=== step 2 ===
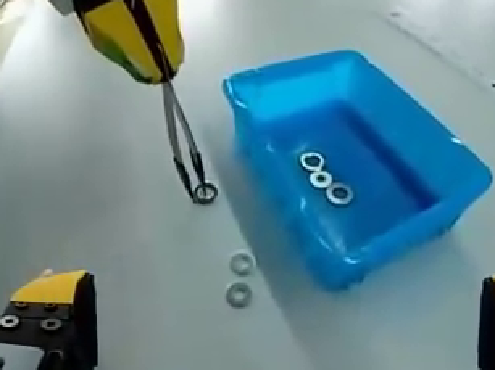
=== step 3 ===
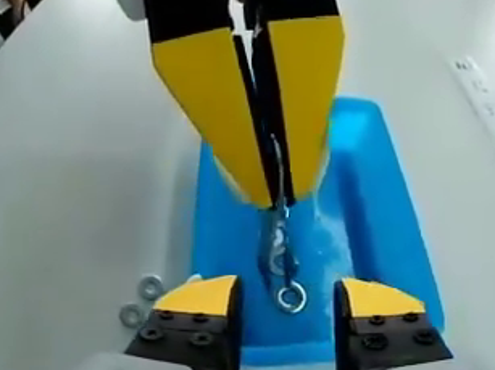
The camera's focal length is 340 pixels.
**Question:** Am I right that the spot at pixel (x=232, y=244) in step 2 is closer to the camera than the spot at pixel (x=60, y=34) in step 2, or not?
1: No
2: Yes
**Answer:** 2

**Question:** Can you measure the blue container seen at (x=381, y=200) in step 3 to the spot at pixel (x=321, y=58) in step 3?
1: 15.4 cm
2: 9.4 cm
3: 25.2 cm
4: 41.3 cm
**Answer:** 1

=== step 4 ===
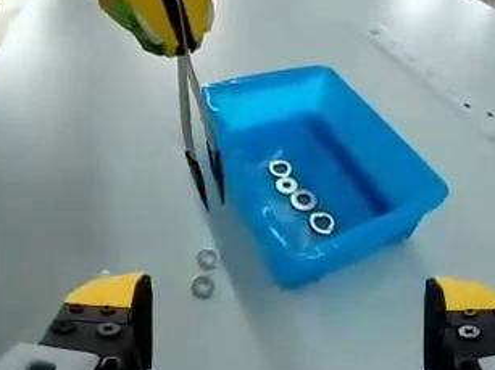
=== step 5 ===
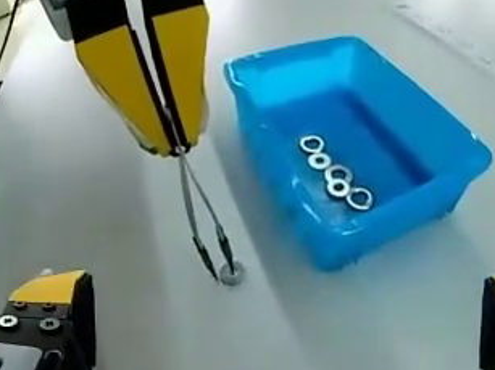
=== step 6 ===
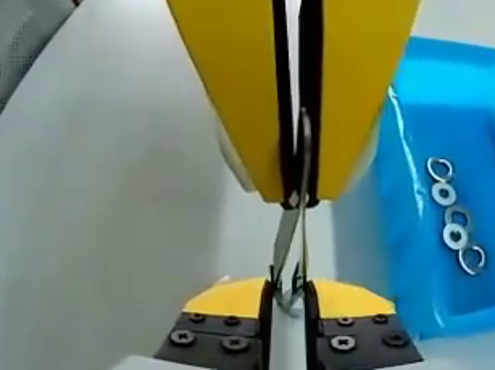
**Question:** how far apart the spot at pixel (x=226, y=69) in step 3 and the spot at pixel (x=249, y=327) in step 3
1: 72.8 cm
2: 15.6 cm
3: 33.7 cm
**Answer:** 2

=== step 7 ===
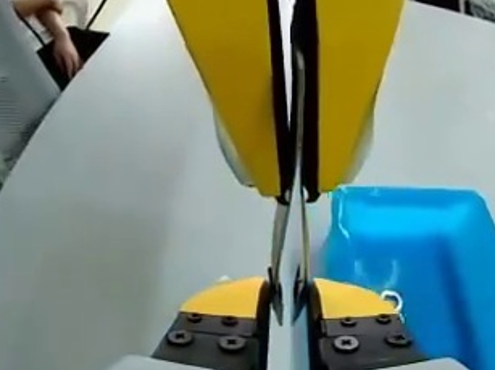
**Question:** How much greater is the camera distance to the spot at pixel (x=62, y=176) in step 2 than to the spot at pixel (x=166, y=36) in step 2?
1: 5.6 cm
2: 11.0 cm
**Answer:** 2

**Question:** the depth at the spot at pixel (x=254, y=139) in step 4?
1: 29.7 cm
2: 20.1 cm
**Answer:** 1

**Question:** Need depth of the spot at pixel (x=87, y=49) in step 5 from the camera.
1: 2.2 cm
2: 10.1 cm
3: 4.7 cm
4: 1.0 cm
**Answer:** 2

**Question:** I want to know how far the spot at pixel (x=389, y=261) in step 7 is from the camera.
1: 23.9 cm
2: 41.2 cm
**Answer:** 1

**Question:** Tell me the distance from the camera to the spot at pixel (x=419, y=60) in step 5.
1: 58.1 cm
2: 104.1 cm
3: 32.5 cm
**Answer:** 3

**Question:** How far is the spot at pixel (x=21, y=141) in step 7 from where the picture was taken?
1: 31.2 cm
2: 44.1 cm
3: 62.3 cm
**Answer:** 1

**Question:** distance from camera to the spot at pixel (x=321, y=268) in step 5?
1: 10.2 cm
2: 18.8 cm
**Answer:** 2

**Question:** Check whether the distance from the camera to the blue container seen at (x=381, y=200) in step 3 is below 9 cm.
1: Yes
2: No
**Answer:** 2

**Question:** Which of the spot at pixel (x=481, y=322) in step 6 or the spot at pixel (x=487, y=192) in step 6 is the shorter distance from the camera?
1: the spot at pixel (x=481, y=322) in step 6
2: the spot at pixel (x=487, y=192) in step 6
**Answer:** 1

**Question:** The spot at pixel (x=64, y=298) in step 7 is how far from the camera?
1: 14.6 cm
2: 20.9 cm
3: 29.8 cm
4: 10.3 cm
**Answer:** 2

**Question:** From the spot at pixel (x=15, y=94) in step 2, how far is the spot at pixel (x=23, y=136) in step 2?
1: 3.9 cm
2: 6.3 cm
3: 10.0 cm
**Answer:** 3

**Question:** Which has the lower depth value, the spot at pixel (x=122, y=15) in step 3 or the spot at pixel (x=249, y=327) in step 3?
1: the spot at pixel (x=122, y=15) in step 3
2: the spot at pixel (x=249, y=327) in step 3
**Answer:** 2

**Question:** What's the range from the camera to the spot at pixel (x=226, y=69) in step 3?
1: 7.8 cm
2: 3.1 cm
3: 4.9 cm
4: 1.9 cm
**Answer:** 1

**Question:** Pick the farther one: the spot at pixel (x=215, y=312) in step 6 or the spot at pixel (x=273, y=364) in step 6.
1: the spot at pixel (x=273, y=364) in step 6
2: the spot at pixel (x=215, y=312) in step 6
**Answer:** 1

